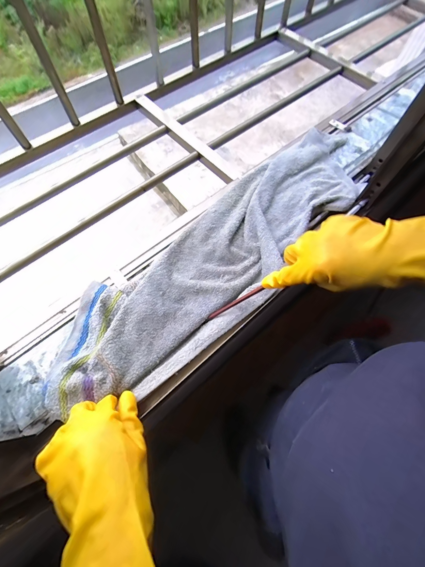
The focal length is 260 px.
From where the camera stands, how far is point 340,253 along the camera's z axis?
0.26 m

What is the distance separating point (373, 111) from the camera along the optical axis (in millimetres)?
582

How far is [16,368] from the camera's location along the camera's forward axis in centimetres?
36.0

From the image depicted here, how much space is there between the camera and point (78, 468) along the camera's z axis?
0.761 ft

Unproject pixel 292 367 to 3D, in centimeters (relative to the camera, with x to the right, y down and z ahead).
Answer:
(41.0, 43.1, 133.9)

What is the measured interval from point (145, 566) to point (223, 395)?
1189 mm

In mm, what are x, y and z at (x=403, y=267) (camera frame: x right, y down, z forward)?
(184, -15, 250)

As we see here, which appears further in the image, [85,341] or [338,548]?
[85,341]

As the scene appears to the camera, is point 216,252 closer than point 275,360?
Yes

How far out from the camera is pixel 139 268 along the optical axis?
0.43 m

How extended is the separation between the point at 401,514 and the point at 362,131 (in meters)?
0.63

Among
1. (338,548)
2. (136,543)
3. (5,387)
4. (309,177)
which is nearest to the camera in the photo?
(338,548)

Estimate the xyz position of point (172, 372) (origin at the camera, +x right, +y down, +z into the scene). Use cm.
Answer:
(-5.2, 11.6, 33.7)

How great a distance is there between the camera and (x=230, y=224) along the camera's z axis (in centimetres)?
43.7

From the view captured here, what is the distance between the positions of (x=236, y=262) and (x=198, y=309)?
0.10 meters

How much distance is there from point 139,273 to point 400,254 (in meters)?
0.34

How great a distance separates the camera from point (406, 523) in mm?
156

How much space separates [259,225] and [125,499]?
1.254ft

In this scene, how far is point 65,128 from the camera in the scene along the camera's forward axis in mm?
573

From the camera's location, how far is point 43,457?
24.8 cm

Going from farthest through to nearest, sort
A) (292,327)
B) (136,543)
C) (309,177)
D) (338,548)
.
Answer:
(292,327), (309,177), (136,543), (338,548)

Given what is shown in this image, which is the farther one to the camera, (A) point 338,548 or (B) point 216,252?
(B) point 216,252

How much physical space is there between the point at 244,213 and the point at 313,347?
1.07 m
